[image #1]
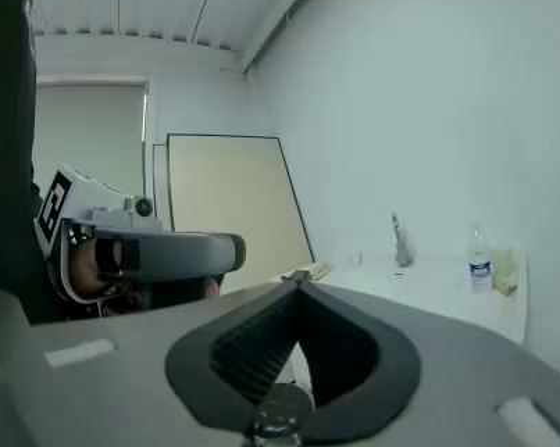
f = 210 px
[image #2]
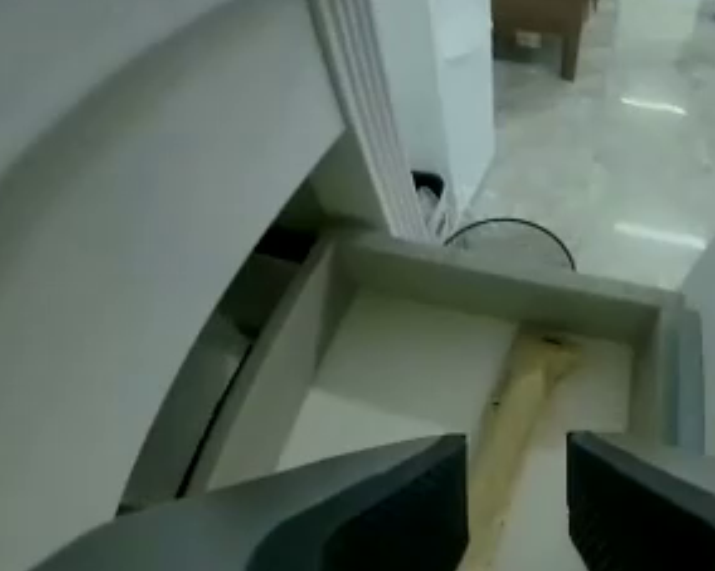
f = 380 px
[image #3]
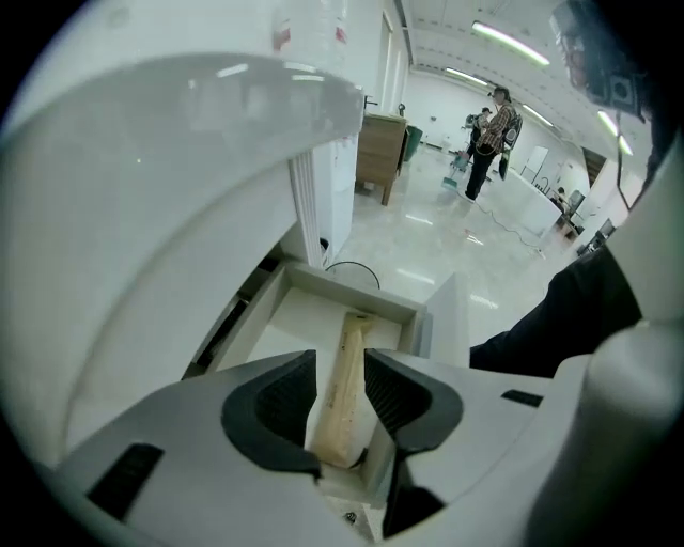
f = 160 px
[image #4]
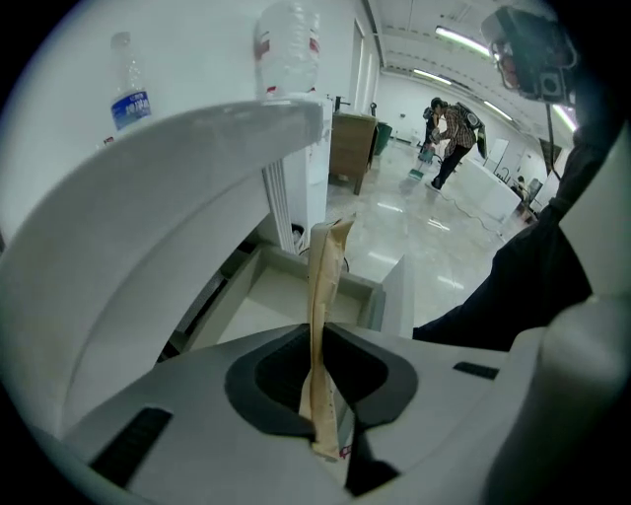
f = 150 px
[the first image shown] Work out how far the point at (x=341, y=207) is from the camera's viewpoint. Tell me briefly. Estimated at 1.259 m.
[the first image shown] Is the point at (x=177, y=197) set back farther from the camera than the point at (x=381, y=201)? Yes.
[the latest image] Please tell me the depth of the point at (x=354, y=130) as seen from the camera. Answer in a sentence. It's 1.030 m away.
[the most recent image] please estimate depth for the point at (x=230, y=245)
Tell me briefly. 0.160 m or so.
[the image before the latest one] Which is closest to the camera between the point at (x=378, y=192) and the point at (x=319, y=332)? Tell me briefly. Closer: the point at (x=319, y=332)
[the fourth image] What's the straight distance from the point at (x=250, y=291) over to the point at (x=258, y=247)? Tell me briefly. 0.087 m
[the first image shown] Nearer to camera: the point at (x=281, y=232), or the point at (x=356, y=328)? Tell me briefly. The point at (x=356, y=328).
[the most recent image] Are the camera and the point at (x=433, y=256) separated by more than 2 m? No.
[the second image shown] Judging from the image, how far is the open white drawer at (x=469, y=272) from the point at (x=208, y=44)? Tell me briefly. 0.170 m or so.
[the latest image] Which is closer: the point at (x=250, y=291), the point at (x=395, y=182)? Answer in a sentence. I'd say the point at (x=250, y=291).
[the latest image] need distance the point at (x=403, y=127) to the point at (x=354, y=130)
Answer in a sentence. They're about 4.691 m apart.
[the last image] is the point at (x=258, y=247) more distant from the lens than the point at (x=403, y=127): No.
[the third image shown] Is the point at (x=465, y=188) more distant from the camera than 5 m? No.
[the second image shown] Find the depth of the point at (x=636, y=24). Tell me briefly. Around 1.400 m.
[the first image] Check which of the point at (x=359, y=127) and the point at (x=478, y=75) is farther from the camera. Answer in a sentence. It's the point at (x=359, y=127).
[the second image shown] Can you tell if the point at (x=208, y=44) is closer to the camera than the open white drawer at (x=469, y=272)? Yes.
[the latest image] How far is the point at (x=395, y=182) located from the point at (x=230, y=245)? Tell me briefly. Best guess: 2.267 m.
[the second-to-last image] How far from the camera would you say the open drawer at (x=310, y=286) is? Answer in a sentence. The open drawer at (x=310, y=286) sits about 0.260 m away.
